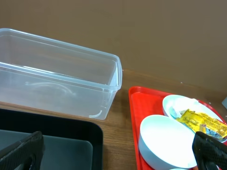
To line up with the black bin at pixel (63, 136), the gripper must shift left.
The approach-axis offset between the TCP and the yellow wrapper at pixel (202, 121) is 21.6cm.
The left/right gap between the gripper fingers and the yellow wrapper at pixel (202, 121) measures 19.7cm to the right.
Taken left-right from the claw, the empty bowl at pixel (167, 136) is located 10.2cm to the right.
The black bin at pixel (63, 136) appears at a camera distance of 27.6cm.
